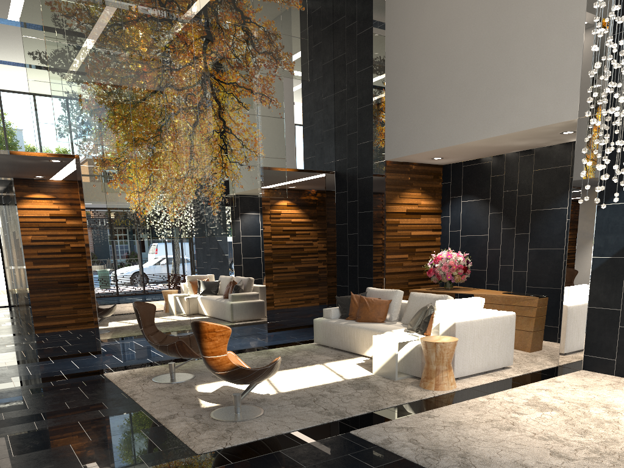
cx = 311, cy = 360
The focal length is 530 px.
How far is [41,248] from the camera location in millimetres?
9743

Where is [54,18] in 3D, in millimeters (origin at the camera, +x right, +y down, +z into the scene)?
(-2961, -3929, 6043)

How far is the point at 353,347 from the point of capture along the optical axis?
23.8ft

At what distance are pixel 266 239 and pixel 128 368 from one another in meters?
6.30

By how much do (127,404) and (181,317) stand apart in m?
3.34

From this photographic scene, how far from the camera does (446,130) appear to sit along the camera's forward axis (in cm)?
732

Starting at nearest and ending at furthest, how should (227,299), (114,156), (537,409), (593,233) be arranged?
(537,409)
(593,233)
(114,156)
(227,299)

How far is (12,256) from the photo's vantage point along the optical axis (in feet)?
38.8

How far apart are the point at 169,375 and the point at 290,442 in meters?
2.73

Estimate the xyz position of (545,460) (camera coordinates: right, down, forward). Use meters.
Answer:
(1.62, 0.70, 3.66)

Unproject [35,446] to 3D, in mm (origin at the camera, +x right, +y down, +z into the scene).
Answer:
(-2206, 692, 4194)

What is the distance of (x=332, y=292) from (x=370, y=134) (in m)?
2.89

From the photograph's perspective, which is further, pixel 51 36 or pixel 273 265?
pixel 273 265

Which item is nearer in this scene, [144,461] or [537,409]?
[144,461]

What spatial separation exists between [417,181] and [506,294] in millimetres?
2642

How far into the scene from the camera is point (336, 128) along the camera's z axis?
9.33m

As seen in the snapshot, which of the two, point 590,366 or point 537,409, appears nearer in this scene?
point 537,409

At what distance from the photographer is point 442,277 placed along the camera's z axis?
27.7ft

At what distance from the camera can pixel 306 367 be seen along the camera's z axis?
660 cm

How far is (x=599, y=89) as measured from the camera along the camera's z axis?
556cm

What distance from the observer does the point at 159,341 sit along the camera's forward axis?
6.20 m

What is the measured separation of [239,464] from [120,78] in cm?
539

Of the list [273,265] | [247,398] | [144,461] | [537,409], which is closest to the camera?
[144,461]
